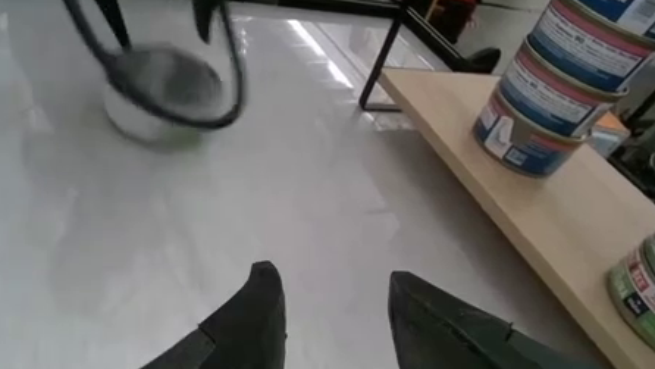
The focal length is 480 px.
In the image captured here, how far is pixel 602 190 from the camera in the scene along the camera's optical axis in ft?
1.426

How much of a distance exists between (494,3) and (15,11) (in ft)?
12.821

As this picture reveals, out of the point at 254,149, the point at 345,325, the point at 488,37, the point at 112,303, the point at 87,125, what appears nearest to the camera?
the point at 112,303

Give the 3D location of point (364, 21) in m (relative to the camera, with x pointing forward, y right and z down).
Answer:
(0.673, 0.050, -0.224)

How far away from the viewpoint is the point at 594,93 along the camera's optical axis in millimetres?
354

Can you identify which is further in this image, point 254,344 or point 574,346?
point 574,346

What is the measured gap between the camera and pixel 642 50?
334mm

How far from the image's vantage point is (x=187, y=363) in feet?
0.203

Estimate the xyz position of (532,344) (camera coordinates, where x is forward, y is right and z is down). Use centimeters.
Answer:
(7.1, 3.0, 2.4)

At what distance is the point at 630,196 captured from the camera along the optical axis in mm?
446

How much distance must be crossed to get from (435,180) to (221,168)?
0.653 feet

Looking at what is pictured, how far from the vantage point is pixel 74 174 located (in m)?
0.298

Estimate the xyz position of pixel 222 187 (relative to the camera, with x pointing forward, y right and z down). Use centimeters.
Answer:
(33.8, -7.5, 0.2)

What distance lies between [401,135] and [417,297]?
0.400 m

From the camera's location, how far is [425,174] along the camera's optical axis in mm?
445

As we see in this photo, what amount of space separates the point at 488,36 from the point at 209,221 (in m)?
3.186

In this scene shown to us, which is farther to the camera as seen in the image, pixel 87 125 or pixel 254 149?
pixel 254 149

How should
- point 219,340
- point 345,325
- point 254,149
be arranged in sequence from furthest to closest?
point 254,149, point 345,325, point 219,340

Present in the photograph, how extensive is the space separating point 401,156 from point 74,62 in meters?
0.294

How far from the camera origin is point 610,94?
358 mm

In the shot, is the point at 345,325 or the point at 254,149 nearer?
the point at 345,325

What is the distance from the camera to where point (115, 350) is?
8.90 inches

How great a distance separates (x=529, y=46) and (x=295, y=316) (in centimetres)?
26.6
